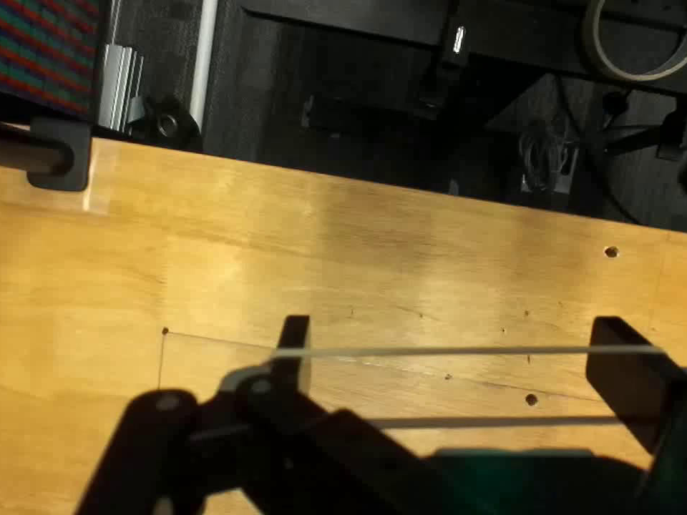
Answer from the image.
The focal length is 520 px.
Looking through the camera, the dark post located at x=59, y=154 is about 40.5 cm away.
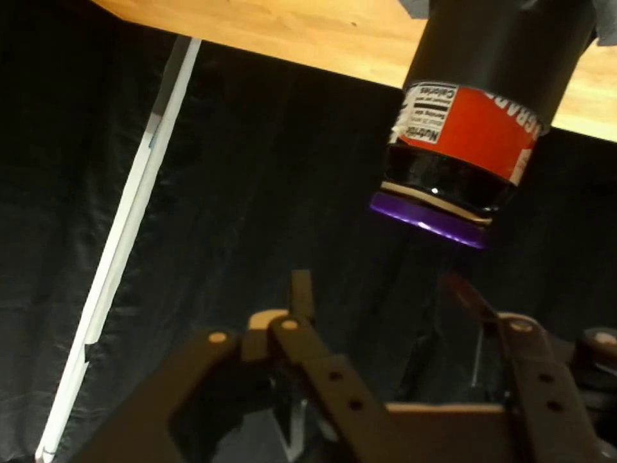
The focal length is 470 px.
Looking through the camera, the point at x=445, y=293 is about 16.3 cm away.
